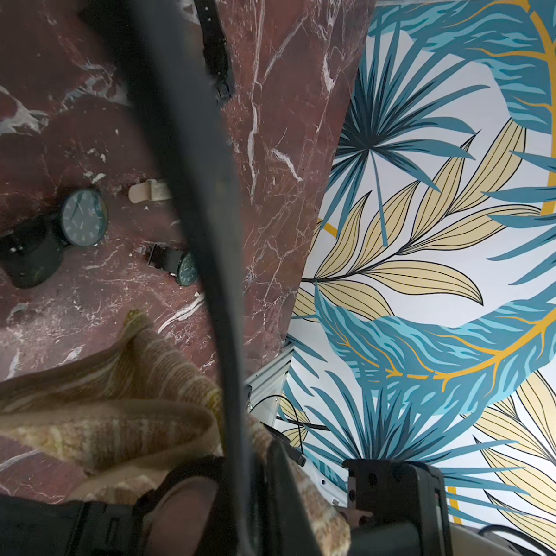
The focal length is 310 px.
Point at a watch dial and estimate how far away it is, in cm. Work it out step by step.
Pixel: (82, 218)
Edges: (61, 217), (106, 217)
Span in pixels = 106 - 61 = 45 px
Actual span ~ 3.3 cm
Depth = focal length * actual span / span in pixels = 310 * 3.3 / 45 = 22.7 cm
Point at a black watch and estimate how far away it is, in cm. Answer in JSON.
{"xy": [175, 261], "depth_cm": 30.1}
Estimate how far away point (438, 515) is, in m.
0.16
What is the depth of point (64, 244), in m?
0.22
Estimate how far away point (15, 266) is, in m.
0.18
